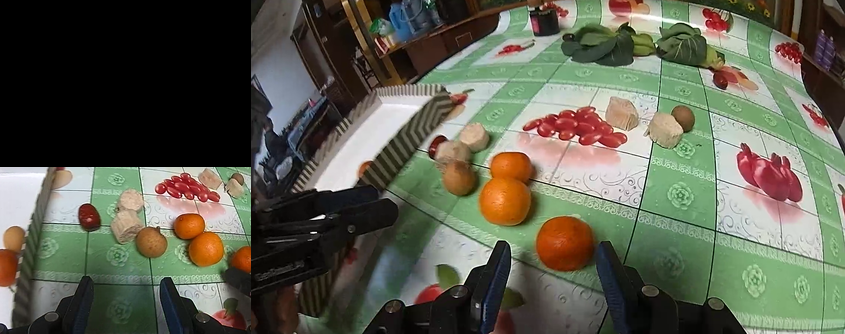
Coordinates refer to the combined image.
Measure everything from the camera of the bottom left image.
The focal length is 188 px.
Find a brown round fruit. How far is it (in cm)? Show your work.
Position in the image: (151, 242)
Edges: (141, 229), (160, 256)
Size in the image = √((160 - 141)² + (256 - 229)²) = 33 px
Actual size ≈ 2.9 cm
Distance = focal length × actual size / size in the image = 188 × 2.9 / 33 = 16.5 cm
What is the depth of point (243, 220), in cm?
22.4
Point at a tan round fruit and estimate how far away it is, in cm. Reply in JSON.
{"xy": [13, 238], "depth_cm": 14.0}
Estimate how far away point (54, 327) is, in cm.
7.2
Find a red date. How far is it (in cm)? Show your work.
Position in the image: (89, 217)
Edges: (85, 203), (92, 231)
Size in the image = √((92 - 85)² + (231 - 203)²) = 29 px
Actual size ≈ 2.8 cm
Distance = focal length × actual size / size in the image = 188 × 2.8 / 29 = 18.2 cm
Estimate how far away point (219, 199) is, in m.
0.236
